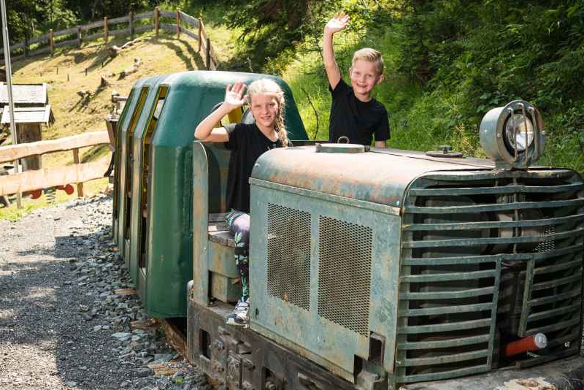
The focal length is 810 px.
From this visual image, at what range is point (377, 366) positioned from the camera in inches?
144

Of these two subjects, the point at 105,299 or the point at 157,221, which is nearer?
the point at 157,221

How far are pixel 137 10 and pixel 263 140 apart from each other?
49.6 meters

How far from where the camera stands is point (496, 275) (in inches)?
139

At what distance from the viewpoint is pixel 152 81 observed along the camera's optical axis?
7658 mm

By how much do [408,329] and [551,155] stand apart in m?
6.46

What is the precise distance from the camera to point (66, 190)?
16.0 meters

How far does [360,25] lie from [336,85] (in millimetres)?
15855

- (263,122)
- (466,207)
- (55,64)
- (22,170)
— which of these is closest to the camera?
(466,207)

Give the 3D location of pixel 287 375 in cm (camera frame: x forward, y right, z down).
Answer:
(432, -2, 97)

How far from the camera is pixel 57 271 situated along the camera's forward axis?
978cm

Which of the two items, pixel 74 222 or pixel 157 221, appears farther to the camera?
pixel 74 222

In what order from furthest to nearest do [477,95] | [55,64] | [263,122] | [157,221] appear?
[55,64] → [477,95] → [157,221] → [263,122]

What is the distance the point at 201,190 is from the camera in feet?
17.5

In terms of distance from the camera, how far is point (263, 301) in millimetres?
4566

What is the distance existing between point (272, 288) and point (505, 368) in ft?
4.57

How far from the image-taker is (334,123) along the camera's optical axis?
5691 mm

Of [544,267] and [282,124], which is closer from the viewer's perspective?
[544,267]

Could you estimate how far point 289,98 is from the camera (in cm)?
692

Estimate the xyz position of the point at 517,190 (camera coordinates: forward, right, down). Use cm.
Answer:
(360, 102, -2)

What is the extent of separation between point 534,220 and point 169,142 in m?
3.36

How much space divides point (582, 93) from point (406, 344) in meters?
7.88

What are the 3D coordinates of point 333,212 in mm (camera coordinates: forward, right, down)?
(3918, 204, 83)
